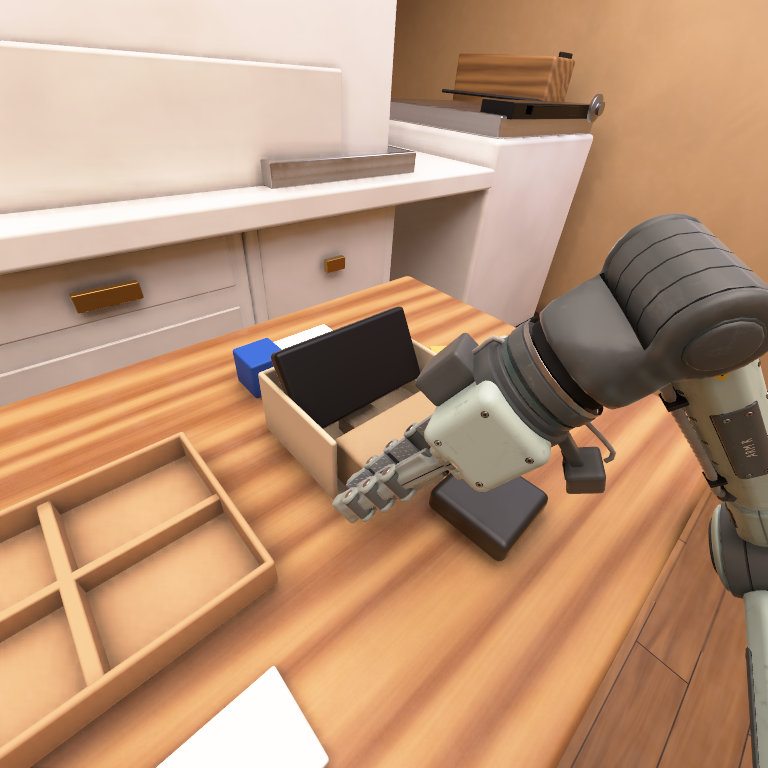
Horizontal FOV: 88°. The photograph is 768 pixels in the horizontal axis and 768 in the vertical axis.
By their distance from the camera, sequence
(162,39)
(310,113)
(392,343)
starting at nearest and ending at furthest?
(392,343), (162,39), (310,113)

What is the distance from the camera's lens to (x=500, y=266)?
1.827 m

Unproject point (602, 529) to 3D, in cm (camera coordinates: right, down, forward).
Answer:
(21.0, 14.0, 38.0)

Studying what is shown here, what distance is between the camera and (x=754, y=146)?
1552 mm

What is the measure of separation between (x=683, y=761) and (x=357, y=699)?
1.141m

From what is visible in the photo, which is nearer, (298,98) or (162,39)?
(162,39)

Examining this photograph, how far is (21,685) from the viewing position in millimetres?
255

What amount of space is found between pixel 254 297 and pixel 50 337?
470 millimetres

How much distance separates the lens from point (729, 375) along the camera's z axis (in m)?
0.190

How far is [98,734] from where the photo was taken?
0.243 m

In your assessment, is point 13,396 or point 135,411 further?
point 13,396

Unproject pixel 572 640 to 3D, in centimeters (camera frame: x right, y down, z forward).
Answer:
(14.4, 19.6, 30.2)

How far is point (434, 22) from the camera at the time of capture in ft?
7.525

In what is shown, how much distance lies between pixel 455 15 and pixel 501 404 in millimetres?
2886

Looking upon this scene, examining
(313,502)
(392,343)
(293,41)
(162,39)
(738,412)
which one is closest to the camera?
(738,412)

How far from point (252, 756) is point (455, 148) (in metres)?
1.745

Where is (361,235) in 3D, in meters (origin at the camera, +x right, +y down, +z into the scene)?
(-0.073, -0.479, 1.275)

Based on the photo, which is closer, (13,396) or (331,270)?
(13,396)

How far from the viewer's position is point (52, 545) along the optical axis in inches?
12.04

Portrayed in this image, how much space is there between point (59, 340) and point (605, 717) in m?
1.531

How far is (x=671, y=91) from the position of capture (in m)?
1.667

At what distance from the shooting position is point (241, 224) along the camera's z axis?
0.920 m

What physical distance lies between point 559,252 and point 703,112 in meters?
0.799
